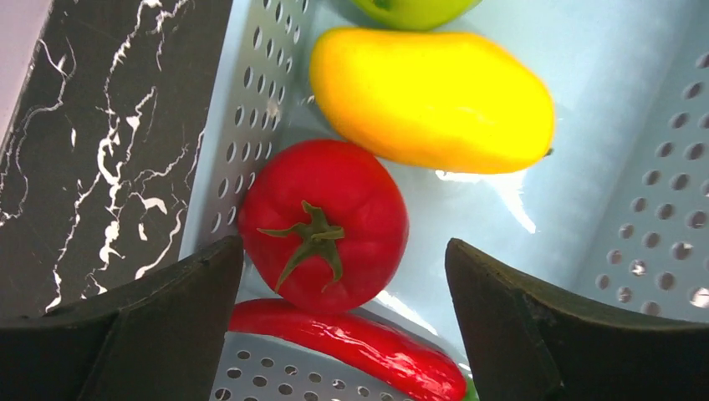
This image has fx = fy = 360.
**Which one is less deep in the scene, the spot at (x=388, y=100) or the red pepper at (x=359, y=341)?**
Going with the spot at (x=388, y=100).

**Which one is less deep in the scene, the yellow oval fruit at (x=430, y=99) or the spot at (x=181, y=235)?**
Going with the yellow oval fruit at (x=430, y=99).

**Which one is less deep in the scene, the spot at (x=441, y=154) or the spot at (x=111, y=203)?**
Going with the spot at (x=441, y=154).

**Which one is less deep in the scene, the spot at (x=657, y=56) or the blue basket at (x=252, y=109)?**
Going with the blue basket at (x=252, y=109).

**Where along the depth axis is the spot at (x=580, y=148), counting from the camera in centimeters?**
It's roughly 20 cm from the lens.

**The red pepper at (x=359, y=341) and the yellow oval fruit at (x=430, y=99): distance in centimeters?**
About 13 cm, straight-line.

**Where along the depth axis is the spot at (x=90, y=220), counting from the camera in centimeters?**
About 22 cm from the camera.

**how far is it the blue basket at (x=252, y=109) to the spot at (x=90, y=220)
I need it in centimeters.**
I get 15 cm.

